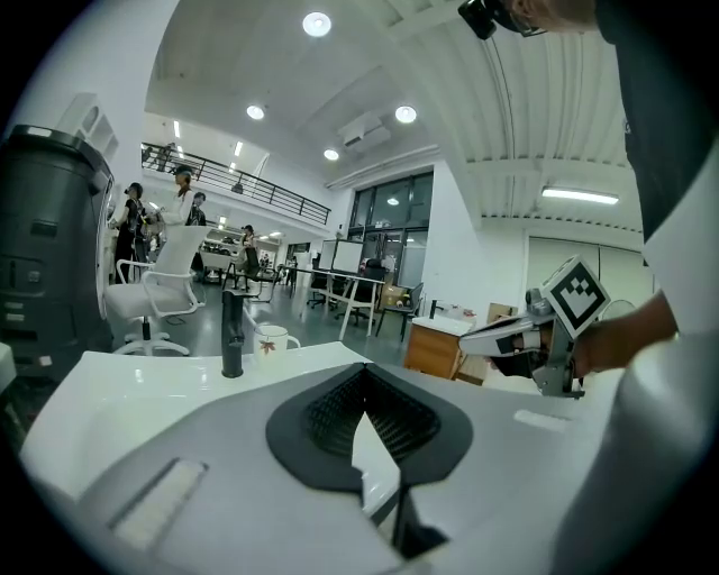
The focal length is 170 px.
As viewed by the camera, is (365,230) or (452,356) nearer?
(452,356)

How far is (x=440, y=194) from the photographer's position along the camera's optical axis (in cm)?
385.8

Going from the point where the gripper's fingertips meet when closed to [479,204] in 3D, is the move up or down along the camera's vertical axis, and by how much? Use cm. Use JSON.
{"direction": "up", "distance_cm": 157.0}

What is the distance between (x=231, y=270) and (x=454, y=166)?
4.000 m

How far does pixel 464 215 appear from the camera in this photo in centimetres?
348.7

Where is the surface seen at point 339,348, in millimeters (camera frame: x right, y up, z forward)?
(-70, -203, 520)

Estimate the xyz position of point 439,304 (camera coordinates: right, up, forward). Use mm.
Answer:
(1699, -429, 3484)

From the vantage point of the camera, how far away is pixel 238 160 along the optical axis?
420.5cm

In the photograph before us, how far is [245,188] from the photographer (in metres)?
4.513

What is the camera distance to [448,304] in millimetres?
3272

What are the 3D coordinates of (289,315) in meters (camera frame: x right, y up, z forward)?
(-1.071, -0.442, 2.377)

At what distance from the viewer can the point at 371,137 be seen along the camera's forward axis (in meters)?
3.954

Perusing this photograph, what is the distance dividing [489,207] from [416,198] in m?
2.429

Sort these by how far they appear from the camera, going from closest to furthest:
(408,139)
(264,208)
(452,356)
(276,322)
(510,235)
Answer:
(452,356)
(276,322)
(510,235)
(408,139)
(264,208)

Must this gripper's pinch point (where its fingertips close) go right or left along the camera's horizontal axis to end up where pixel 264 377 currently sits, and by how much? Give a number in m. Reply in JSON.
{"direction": "left", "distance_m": 0.210}

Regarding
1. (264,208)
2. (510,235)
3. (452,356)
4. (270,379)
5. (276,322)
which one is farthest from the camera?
(264,208)

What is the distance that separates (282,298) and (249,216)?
11.292 feet

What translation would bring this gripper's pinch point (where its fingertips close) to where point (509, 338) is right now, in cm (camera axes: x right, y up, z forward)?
(16.7, -1.0, 4.8)

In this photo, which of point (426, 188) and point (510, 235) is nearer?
point (510, 235)

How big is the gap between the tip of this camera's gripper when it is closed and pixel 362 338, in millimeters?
1957

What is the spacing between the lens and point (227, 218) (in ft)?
15.294

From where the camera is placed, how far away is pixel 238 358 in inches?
10.86

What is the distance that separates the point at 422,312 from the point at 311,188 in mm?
5944

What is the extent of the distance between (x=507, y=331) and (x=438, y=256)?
4.115 m

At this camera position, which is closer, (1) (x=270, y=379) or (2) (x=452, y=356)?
(1) (x=270, y=379)

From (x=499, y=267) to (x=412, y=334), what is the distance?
10.307 feet

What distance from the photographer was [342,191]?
246.48 inches
